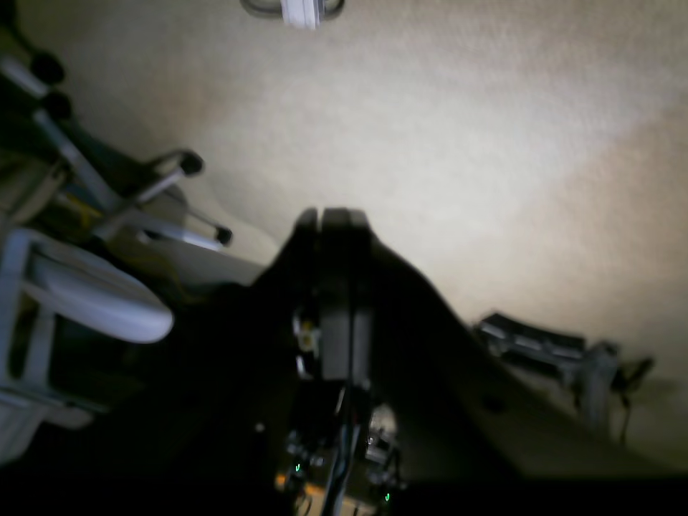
(1) From the camera, how far is the point at (232, 39)?
Solution: 80.2 cm, roughly.
(2) From the camera, how far is the point at (216, 82)?
Solution: 89.7 cm, roughly.
(3) From the camera, how far is the point at (527, 115)?
Solution: 74.4 cm, roughly.
(4) From the camera, how far is the point at (603, 63)?
Solution: 63.7 cm, roughly.
(5) From the camera, how far is the point at (416, 157)?
Solution: 89.8 cm, roughly.
(6) From the camera, how far is the point at (32, 73)?
Solution: 102.3 cm, roughly.
